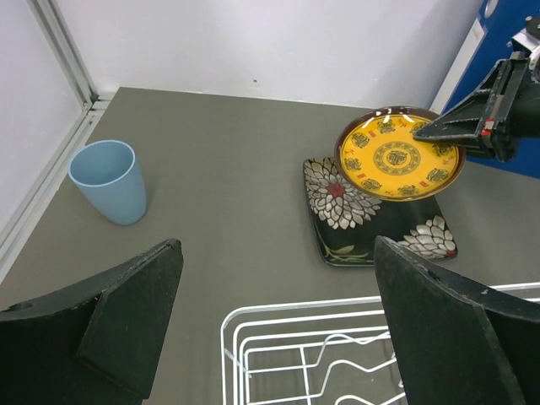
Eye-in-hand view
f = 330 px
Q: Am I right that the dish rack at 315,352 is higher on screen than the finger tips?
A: No
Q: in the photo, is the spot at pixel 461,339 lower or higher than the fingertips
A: Lower
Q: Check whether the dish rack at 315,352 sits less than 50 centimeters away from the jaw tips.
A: Yes
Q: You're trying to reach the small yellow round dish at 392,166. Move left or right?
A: right
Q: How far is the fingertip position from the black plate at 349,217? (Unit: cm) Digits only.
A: 36.0
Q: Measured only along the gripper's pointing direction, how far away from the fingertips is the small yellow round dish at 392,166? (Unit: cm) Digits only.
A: 21.8
